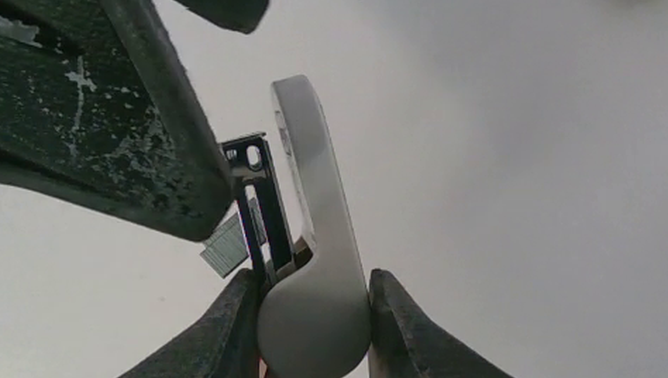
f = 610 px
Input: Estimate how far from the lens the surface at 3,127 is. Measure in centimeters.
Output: 8.1
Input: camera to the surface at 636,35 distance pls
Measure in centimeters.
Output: 34.8
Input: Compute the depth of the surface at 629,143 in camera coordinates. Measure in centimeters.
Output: 33.6
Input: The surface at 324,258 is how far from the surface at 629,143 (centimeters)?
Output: 26.9
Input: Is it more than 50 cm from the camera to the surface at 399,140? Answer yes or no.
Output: no
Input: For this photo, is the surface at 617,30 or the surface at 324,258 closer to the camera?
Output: surface at 324,258
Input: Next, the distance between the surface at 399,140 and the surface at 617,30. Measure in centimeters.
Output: 14.6
